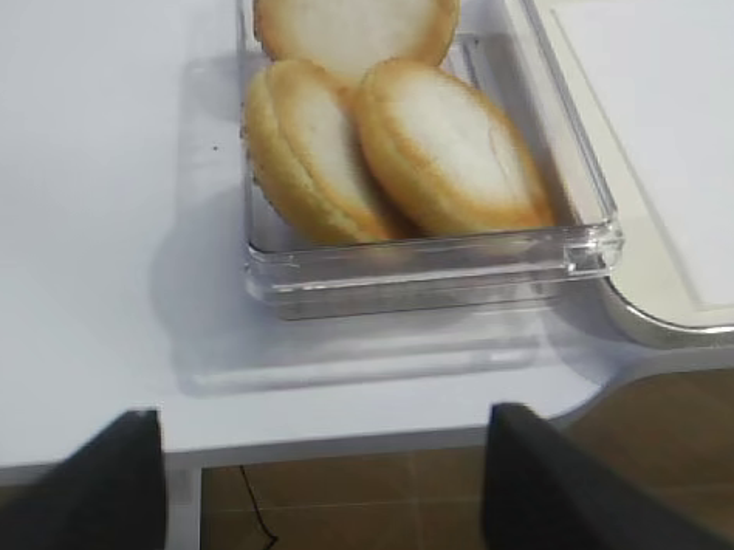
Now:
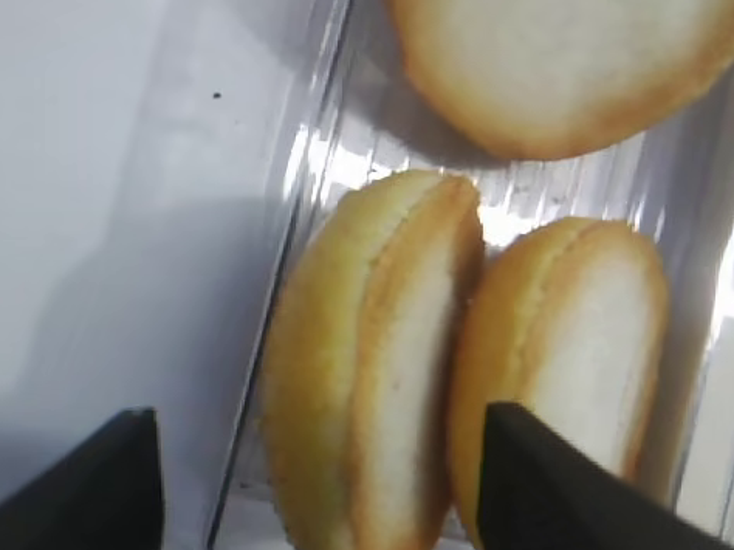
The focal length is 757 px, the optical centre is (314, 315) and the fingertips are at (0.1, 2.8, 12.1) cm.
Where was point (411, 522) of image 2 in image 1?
[358, 194]
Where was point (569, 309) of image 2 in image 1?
[400, 84]
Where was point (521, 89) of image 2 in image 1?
[358, 59]
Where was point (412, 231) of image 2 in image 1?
[290, 68]
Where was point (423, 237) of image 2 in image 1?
[300, 73]
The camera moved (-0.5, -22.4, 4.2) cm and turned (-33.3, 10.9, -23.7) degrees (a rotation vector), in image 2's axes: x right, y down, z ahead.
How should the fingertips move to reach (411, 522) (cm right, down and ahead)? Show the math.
Same point in image 1: (358, 194)
Lens distortion: small
Without the rotation = (358, 194) rotated by (33.3, -10.9, 23.7) degrees = (376, -352)
Parallax in y = -352 − 522 = -874 px
Pixels from centre = -352 − 315 = -667 px
Depth = (focal length × move down − pixels from centre × move ahead) / parallax = (757 × (-22.4) − (-667) × 4.2) / (-874) = (-16956.8 − (-2801.4)) / (-874) = -14155.4 / (-874) = 16.2 cm
Right of the camera = (x − centre x) × depth / focal length = (411 − 314) × 16.2 / 757 = 2.1 cm
Down from the camera = (y − centre y) × depth / focal length = (522 − 315) × 16.2 / 757 = 4.4 cm
From the fingertips = (right, down, depth) − fingertips = (2.1, 4.4, 16.2) − (0.1, 2.8, 12.1) = (2.0, 1.6, 4.1) cm
Is that point where the fingertips would close? no
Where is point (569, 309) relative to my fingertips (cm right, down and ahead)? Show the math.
Same point in image 1: (400, 84)
Lens distortion: small
Without the rotation = (400, 84) rotated by (33.3, -10.9, 23.7) degrees = (502, -504)
Parallax in y = -504 − 309 = -813 px
Pixels from centre = -504 − 315 = -819 px
Depth = (focal length × move down − pixels from centre × move ahead) / parallax = (757 × (-22.4) − (-819) × 4.2) / (-813) = (-16956.8 − (-3439.8)) / (-813) = -13517 / (-813) = 16.6 cm
Right of the camera = (x − centre x) × depth / focal length = (569 − 314) × 16.6 / 757 = 5.6 cm
Down from the camera = (y − centre y) × depth / focal length = (309 − 315) × 16.6 / 757 = -0.1 cm
From the fingertips = (right, down, depth) − fingertips = (5.6, -0.1, 16.6) − (0.1, 2.8, 12.1) = (5.5, -2.9, 4.5) cm
Is that point where the fingertips would close? no
